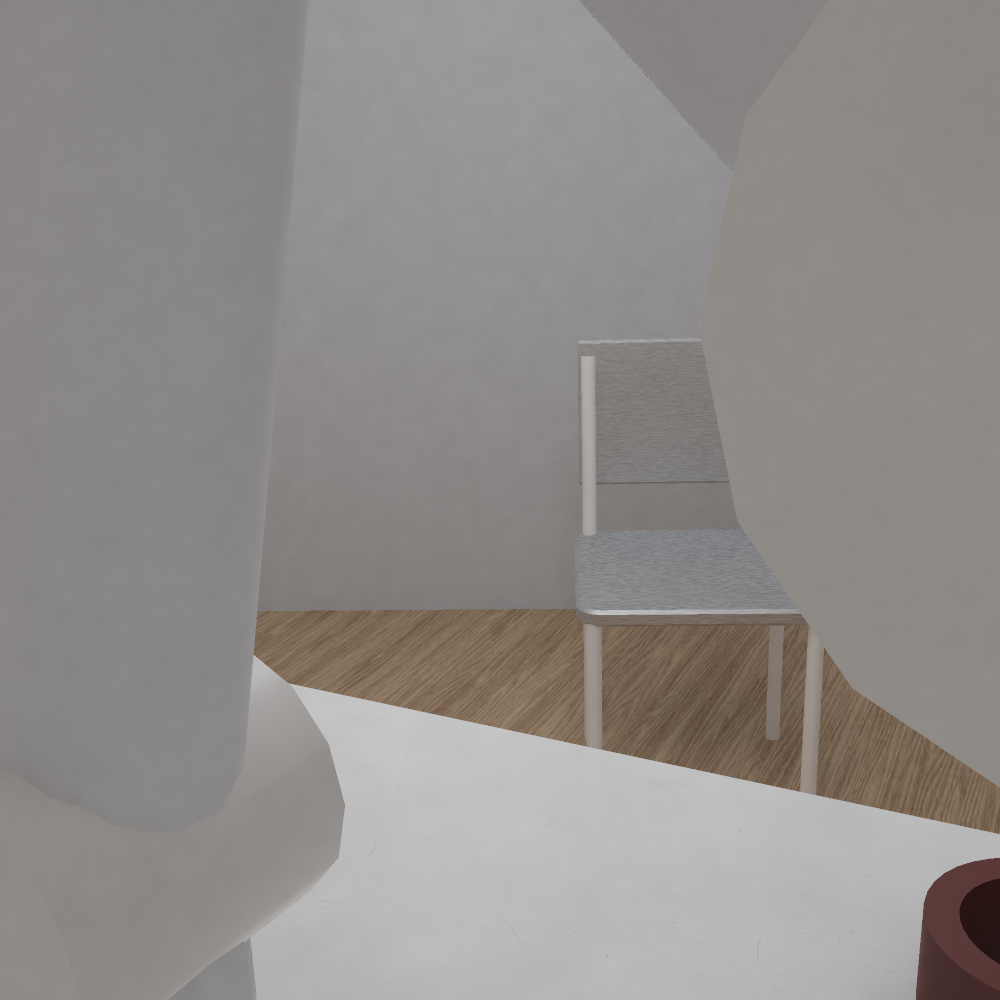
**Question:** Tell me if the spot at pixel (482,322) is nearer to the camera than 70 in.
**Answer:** no

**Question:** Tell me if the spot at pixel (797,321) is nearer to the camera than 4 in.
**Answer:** no

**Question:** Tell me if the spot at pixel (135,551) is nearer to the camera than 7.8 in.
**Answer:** no

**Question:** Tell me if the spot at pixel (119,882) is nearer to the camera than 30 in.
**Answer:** yes

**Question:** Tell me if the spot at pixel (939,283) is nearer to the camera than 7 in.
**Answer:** yes

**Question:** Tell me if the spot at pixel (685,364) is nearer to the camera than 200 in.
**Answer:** yes

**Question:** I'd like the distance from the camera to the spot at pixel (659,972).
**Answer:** 22.9 in, roughly.

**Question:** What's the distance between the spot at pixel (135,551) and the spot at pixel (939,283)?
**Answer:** Roughly 9.9 in in a straight line.

